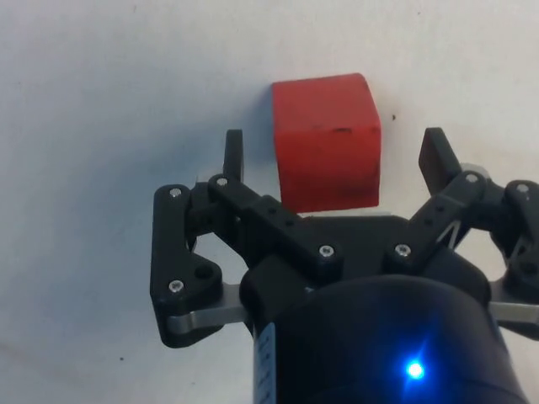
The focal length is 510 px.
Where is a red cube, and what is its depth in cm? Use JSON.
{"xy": [326, 121], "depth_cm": 23.4}
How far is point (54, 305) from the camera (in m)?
0.383
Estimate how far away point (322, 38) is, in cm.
25.6
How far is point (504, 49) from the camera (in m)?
0.260
